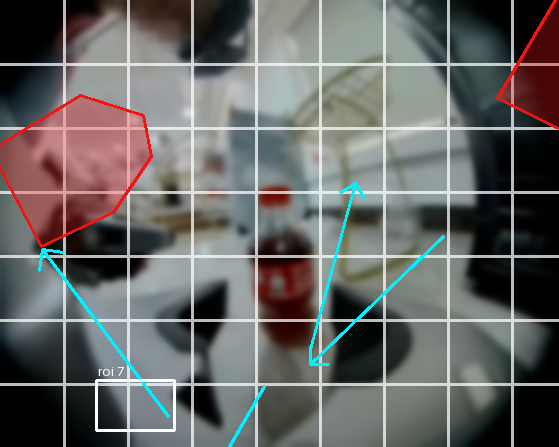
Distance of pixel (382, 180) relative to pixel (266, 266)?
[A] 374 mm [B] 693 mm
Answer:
B
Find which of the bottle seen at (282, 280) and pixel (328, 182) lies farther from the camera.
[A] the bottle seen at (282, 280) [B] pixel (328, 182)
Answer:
B
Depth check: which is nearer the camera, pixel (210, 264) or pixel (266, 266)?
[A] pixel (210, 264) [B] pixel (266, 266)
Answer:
B
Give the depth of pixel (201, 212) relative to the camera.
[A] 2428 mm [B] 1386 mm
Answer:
B
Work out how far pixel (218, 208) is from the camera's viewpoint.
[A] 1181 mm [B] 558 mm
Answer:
A
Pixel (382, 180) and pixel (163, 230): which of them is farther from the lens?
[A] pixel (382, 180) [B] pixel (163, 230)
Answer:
A
